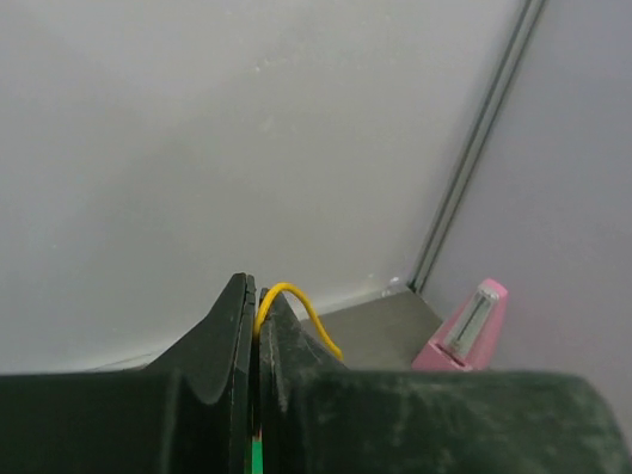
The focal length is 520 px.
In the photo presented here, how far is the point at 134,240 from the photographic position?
0.683 meters

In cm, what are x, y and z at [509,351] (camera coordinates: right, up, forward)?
(35.1, -21.0, 97.9)

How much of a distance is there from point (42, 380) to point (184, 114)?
0.621 metres

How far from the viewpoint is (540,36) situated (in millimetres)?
834

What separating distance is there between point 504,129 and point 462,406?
95.1cm

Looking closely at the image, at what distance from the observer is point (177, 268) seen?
75.3 centimetres

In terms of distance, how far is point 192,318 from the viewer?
0.812 meters

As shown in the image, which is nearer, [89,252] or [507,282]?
[89,252]

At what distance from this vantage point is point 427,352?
88.3 cm

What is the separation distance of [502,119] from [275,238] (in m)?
0.440

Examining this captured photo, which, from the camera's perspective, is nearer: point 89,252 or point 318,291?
point 89,252

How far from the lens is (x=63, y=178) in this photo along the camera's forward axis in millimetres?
576

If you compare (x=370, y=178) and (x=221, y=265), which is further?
(x=370, y=178)

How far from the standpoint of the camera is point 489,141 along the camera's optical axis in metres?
0.942

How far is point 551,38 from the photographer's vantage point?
32.30 inches

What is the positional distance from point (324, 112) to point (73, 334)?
481mm

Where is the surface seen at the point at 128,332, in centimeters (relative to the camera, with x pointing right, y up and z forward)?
(-28.9, -14.7, 77.2)

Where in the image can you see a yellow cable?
[312,314]
